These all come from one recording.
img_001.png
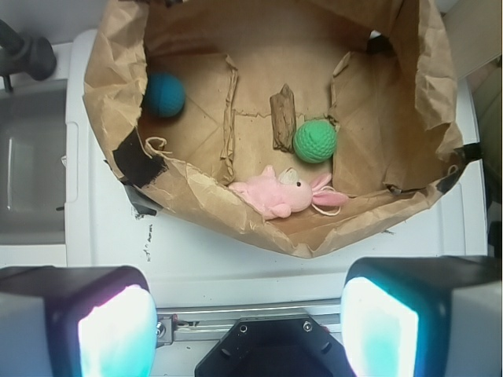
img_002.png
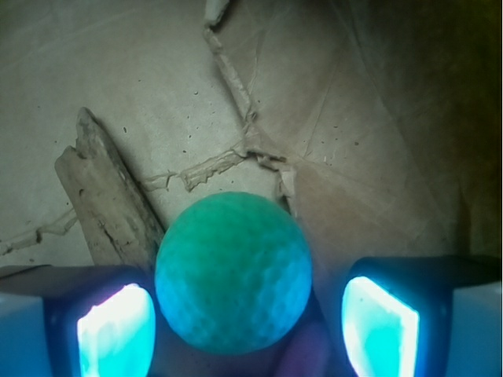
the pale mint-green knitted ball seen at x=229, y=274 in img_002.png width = 0.037 m.
